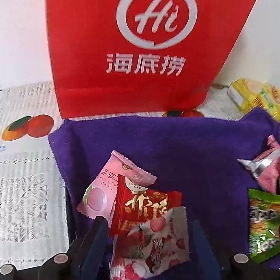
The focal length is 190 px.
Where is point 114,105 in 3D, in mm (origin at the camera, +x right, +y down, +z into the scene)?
(-35, -49, 268)

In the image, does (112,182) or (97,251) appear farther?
(112,182)

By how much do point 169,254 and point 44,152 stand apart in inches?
7.26

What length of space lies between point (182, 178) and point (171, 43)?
0.522ft

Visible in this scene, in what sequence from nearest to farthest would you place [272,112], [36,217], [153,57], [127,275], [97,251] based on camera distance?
1. [97,251]
2. [127,275]
3. [36,217]
4. [153,57]
5. [272,112]

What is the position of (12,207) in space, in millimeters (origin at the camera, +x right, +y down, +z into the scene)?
(-140, 67, 169)

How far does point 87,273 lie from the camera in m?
0.068

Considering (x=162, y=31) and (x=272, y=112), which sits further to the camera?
(x=272, y=112)

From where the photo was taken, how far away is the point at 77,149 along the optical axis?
0.200 meters

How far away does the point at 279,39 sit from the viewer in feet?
1.054

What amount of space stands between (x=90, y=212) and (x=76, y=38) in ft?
0.582

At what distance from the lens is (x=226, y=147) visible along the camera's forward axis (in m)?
0.265

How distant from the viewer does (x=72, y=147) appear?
193 mm

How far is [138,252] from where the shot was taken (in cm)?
13.1

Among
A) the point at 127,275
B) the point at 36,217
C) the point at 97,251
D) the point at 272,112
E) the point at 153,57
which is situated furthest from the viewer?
the point at 272,112

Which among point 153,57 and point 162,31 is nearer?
point 162,31

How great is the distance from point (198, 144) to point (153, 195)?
0.392 feet

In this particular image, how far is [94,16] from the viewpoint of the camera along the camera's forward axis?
16.1 centimetres

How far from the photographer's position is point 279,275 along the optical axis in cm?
5.2

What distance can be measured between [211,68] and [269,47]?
257 mm

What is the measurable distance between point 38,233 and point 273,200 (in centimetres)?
25.0

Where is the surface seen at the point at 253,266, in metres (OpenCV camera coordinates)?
(0.047, 0.050, 0.057)

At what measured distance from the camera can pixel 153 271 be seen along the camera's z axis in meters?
0.137
